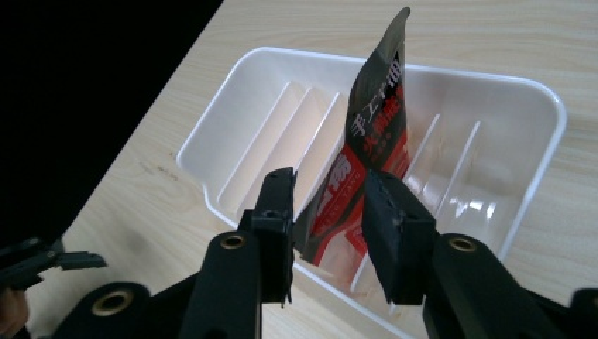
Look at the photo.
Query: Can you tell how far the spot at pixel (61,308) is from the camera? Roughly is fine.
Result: I'd estimate 39 cm.
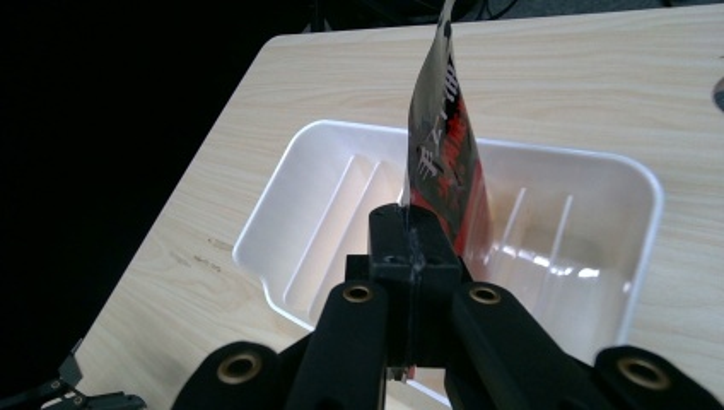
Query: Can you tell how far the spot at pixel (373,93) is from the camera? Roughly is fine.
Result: I'd estimate 40 cm.
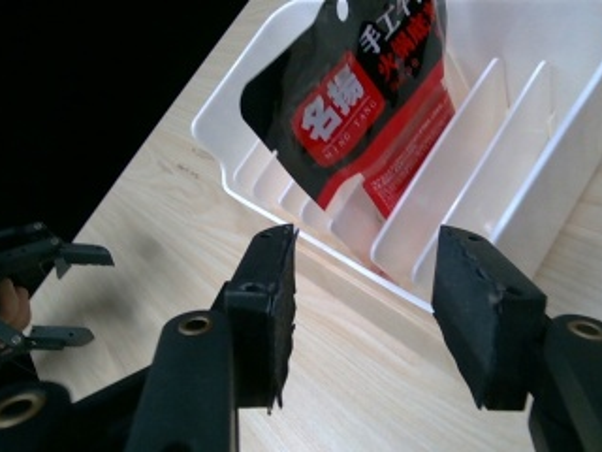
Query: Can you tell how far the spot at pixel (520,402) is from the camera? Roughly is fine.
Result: I'd estimate 7 cm.
